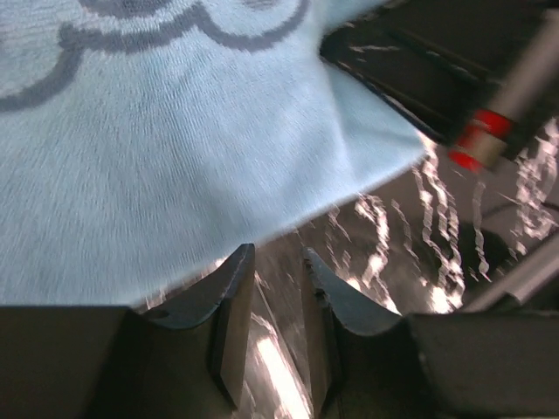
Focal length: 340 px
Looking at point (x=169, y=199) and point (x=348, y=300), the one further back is point (x=169, y=199).
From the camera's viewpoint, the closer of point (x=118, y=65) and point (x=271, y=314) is point (x=118, y=65).
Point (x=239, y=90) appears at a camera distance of 136 mm.
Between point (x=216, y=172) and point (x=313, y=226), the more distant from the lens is point (x=313, y=226).
